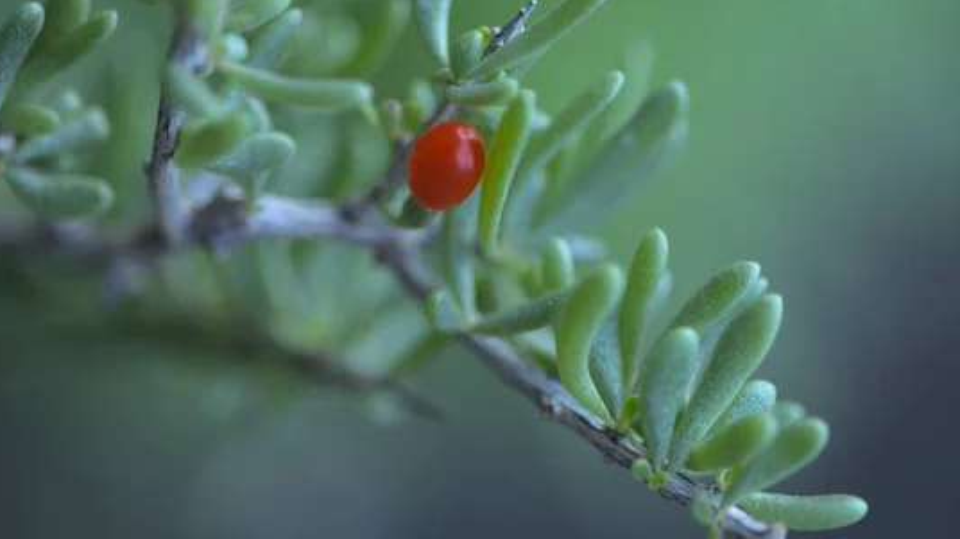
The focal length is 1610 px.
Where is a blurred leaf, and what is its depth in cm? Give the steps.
Pixel: (728, 371)
Edge pixels: (672, 461), (776, 296)
Apparent size = sqrt((776 - 672)**2 + (461 - 296)**2) = 195 px
Physical size ~ 1.2 cm
Depth = focal length * physical size / apparent size = 1610 * 1.2 / 195 = 9.9 cm
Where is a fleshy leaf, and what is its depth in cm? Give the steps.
Pixel: (642, 303)
Edge pixels: (622, 400), (656, 230)
Apparent size = sqrt((656 - 622)**2 + (400 - 230)**2) = 173 px
Physical size ~ 1.1 cm
Depth = focal length * physical size / apparent size = 1610 * 1.1 / 173 = 10.2 cm
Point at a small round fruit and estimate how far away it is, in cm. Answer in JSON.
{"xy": [446, 165], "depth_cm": 10.7}
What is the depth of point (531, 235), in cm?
12.7
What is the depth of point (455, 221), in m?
0.118
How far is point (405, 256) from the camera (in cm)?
13.1
